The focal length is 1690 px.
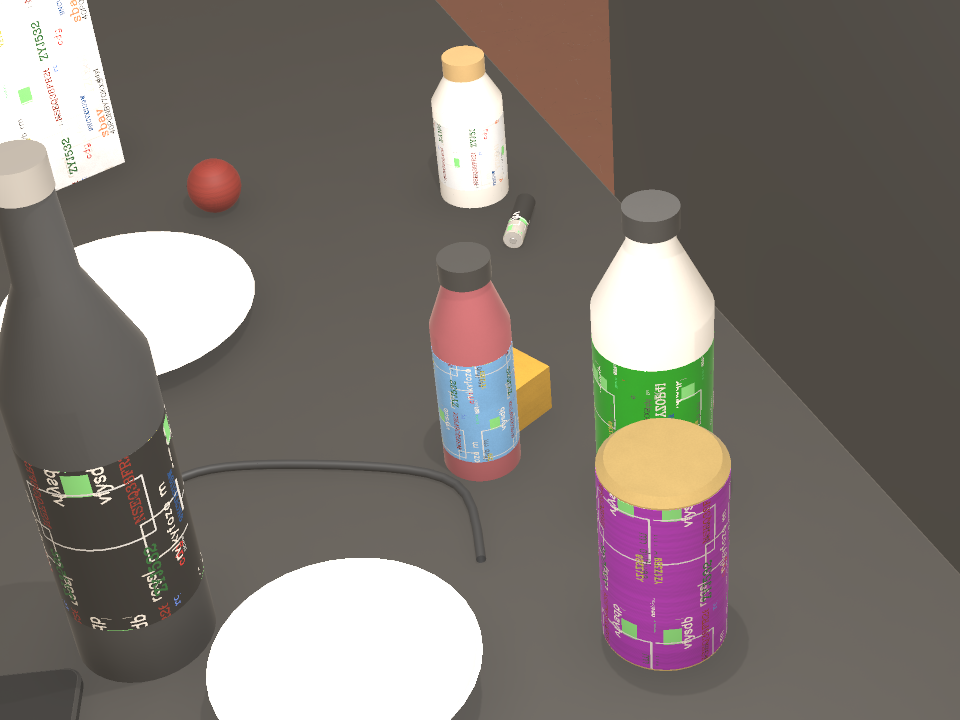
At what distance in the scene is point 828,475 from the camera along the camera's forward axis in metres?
0.98

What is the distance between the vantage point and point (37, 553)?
0.98 metres

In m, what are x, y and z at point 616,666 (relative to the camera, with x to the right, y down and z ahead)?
(0.071, 0.159, 0.879)

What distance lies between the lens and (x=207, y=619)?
90.8cm

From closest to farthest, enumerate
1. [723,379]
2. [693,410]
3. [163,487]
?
[163,487], [693,410], [723,379]

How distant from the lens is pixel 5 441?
1.06m

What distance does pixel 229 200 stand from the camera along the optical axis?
4.057ft

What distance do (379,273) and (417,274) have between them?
0.089 feet

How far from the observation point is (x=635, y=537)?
815 mm

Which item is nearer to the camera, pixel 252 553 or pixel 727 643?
pixel 727 643

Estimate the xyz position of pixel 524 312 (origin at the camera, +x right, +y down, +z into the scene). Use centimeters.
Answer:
(3.0, -3.2, 112.8)

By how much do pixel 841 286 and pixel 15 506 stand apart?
81.3 centimetres

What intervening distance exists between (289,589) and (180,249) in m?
0.37

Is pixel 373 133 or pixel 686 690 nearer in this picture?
pixel 686 690

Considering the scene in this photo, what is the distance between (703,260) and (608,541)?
1010 millimetres

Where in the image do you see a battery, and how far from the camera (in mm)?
[519, 220], 1190 mm

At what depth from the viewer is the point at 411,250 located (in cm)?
119.6

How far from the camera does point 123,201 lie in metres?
1.28
